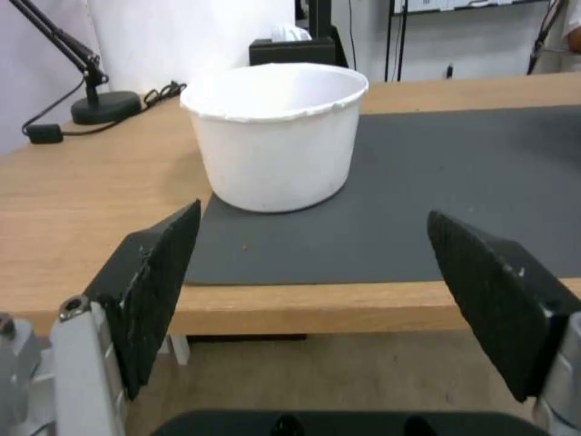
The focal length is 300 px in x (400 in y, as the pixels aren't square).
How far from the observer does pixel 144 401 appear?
1.054m

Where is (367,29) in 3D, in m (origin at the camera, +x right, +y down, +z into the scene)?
(0.736, -1.374, 2.811)

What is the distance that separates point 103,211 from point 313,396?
866 millimetres

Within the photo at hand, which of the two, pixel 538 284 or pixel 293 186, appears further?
pixel 293 186

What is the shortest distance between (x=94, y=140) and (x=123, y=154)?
11.2cm

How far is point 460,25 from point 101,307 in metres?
3.463

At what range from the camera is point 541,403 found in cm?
7.7

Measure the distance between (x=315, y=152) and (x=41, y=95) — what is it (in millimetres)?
906

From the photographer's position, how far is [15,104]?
0.822 meters

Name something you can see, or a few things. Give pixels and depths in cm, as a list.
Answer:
- bowl (275,136): 29.1 cm

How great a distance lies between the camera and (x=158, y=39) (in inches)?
31.07

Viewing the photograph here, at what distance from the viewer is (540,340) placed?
0.245 ft

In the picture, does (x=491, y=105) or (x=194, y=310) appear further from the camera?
(x=491, y=105)

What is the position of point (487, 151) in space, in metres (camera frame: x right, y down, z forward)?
(0.303, -0.080, 0.449)

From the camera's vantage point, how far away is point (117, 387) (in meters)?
0.075

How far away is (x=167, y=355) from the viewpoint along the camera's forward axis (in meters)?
1.182

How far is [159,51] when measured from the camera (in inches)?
31.50

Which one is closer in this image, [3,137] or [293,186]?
[293,186]
